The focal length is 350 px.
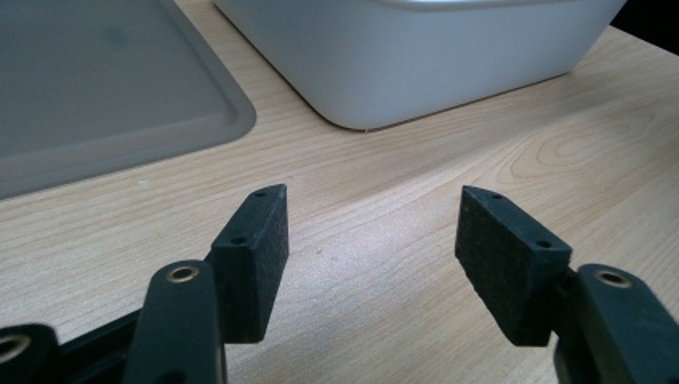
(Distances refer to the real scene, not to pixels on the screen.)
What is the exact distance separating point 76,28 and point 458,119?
26.6cm

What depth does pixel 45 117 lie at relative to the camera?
0.172 meters

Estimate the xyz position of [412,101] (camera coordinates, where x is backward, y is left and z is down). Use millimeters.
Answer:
(-208, -43, -54)

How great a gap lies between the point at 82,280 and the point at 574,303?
14.8 cm

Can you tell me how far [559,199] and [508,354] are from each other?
111 millimetres

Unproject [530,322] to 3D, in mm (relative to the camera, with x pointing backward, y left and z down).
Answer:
(-72, -40, 27)

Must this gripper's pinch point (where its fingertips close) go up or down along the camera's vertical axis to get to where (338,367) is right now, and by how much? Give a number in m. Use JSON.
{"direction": "down", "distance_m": 0.052}

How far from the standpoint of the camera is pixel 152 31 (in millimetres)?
246

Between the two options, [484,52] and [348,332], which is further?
[484,52]

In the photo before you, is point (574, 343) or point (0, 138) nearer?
point (574, 343)

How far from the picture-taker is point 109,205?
146mm

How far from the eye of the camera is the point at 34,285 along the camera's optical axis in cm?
11.9

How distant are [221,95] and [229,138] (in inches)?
1.58

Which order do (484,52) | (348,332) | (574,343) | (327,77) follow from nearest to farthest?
(574,343) → (348,332) → (327,77) → (484,52)

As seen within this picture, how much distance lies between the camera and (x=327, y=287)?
0.138m

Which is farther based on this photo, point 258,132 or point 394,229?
point 258,132

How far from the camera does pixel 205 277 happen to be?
0.063m

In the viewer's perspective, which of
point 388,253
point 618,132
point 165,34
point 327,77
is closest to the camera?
point 388,253

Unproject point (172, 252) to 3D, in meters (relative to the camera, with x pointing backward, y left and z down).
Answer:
(-0.136, 0.066, 0.023)

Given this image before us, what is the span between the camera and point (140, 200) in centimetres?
15.0

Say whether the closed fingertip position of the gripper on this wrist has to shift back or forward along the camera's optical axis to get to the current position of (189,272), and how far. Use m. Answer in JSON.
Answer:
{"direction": "back", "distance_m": 0.048}

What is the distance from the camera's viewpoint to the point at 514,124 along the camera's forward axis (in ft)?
0.828

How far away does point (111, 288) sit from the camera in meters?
0.123

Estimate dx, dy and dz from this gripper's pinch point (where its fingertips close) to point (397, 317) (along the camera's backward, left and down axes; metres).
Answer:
(-0.021, -0.013, 0.041)

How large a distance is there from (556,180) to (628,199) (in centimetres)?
4.6

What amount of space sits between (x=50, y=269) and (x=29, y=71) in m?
0.136

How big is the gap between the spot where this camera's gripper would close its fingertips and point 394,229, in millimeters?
54
